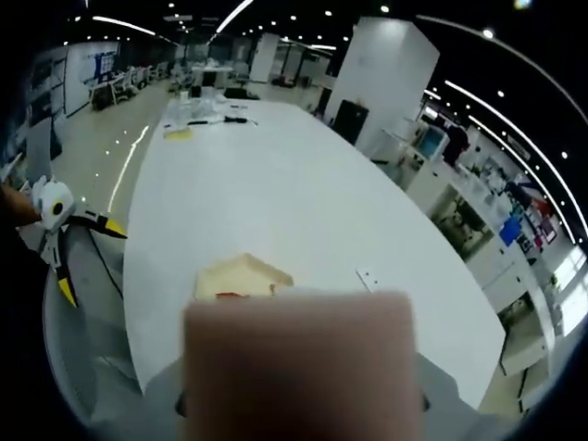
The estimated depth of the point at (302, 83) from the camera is 5.37 m.
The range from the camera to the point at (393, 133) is 2.16 m.
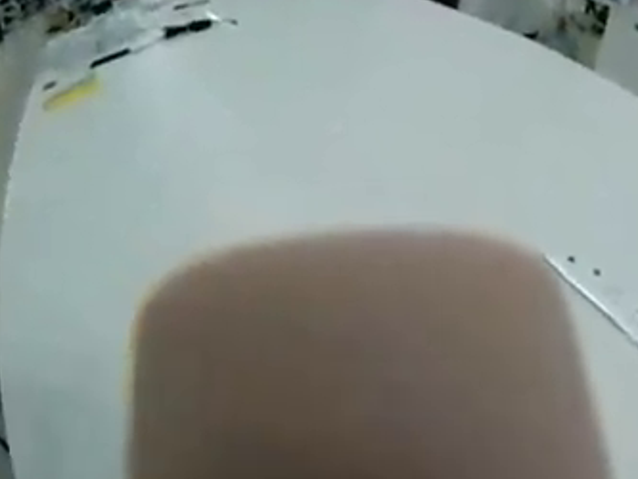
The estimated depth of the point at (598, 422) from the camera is 0.26 m.
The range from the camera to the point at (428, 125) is 0.56 m.
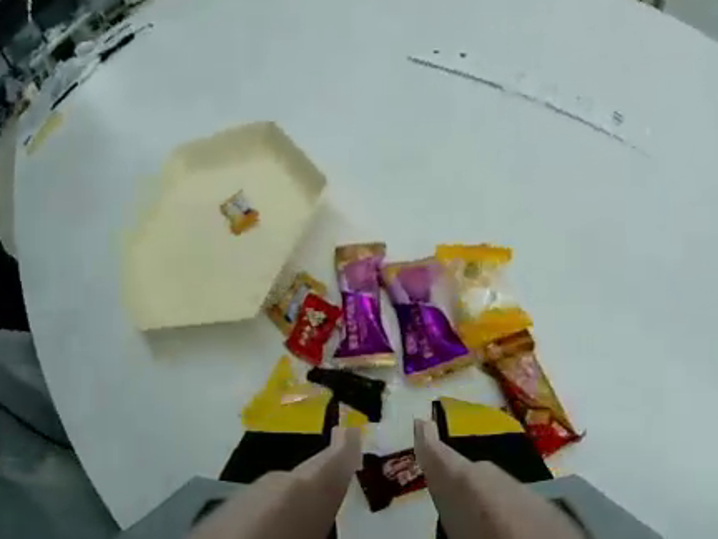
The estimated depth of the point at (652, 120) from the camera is 0.27 m.
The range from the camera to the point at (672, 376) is 0.17 m.
